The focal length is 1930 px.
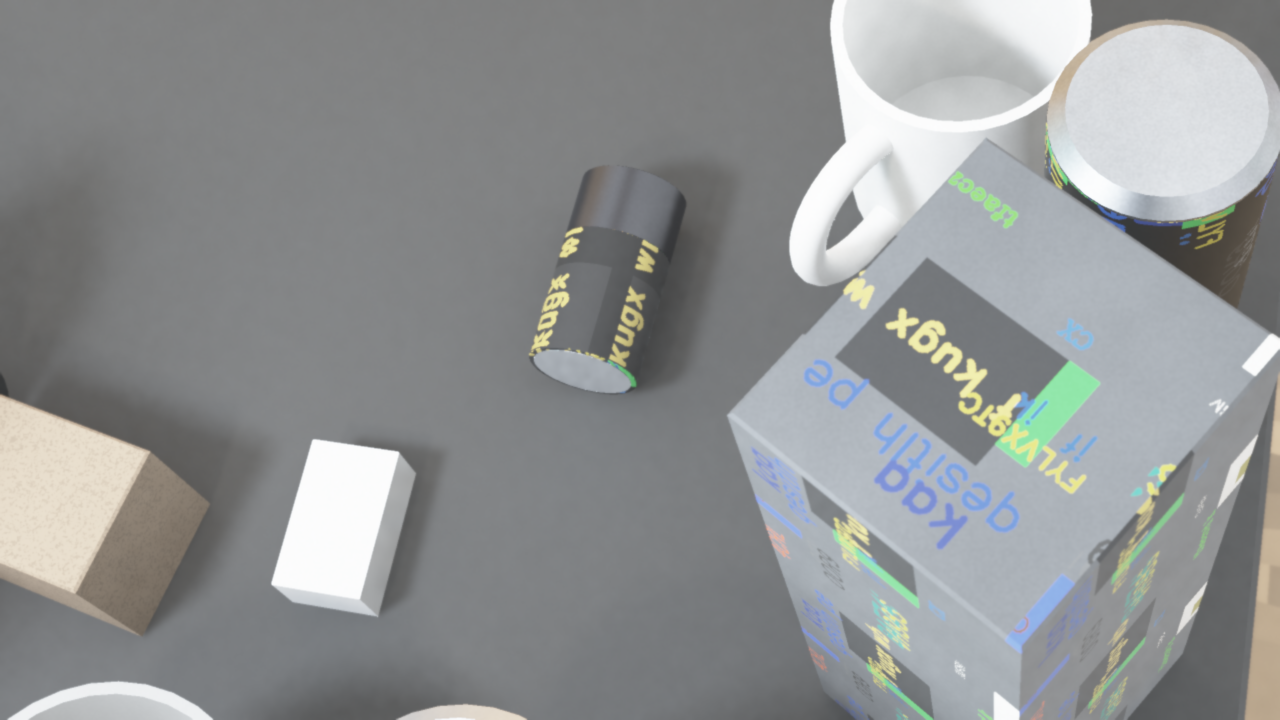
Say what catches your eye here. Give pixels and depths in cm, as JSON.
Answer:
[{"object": "block", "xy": [344, 527], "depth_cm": 56.0}, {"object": "battery", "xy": [608, 280], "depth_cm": 56.1}]

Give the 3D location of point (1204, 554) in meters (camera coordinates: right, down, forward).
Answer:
(0.124, 0.043, 0.424)

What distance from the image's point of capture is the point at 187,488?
0.57 meters

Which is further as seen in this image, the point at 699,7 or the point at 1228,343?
the point at 699,7

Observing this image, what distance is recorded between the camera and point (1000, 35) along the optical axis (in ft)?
1.88

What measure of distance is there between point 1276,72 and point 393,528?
0.986 ft

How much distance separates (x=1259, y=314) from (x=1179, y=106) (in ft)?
0.45

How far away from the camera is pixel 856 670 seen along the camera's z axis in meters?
0.46

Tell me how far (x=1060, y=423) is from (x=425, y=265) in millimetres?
315

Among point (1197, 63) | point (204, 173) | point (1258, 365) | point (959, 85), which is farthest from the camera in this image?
point (204, 173)

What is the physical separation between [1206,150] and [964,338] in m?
0.12

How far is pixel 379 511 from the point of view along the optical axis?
1.838ft

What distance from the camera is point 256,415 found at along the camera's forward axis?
1.969 ft

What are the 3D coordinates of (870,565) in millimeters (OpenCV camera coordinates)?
(42, 38, 354)

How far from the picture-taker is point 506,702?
21.67 inches

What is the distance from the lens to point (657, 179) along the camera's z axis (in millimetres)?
575

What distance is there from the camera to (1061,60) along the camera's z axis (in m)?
0.56

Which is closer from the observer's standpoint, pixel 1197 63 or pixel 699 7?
pixel 1197 63
